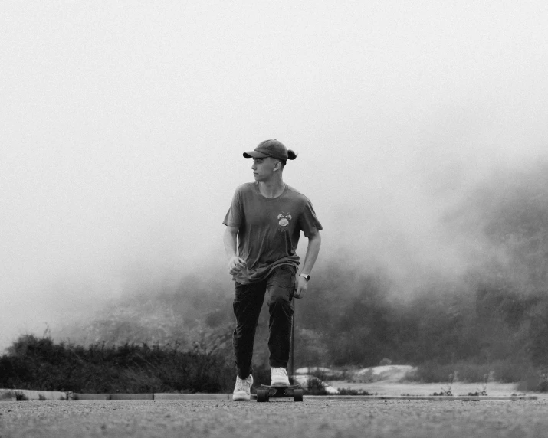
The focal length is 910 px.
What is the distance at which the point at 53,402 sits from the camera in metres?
9.23

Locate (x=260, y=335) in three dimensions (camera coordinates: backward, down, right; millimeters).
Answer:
(-39562, 5072, -599)

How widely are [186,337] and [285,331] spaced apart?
32.1 m

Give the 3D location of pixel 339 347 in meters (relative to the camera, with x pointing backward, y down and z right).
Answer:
(-39.59, 5.58, 2.86)

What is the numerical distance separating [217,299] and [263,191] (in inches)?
1305

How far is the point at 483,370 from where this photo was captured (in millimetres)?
32750

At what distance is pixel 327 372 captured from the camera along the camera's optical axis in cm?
3300

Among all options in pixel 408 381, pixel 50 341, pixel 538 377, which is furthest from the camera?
pixel 408 381

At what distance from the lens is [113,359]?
59.8 ft

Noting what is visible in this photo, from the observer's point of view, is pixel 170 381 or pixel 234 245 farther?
pixel 170 381

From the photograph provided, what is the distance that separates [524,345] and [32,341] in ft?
76.6

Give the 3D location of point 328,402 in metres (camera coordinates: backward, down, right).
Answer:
(-7.32, 1.47, 0.44)

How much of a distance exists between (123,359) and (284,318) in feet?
37.8

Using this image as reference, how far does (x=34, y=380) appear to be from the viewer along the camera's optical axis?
1418 centimetres

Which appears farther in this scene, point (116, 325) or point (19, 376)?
point (116, 325)

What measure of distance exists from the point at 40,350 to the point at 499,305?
81.7 feet

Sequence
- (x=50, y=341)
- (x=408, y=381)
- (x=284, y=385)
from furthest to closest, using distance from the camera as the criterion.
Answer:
(x=408, y=381)
(x=50, y=341)
(x=284, y=385)

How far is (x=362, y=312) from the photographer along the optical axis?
137 feet

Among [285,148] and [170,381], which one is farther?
[170,381]

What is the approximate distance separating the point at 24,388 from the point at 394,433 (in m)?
10.7

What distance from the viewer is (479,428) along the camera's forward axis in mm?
3547

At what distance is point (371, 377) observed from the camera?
35031 mm

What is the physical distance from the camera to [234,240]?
7633 millimetres
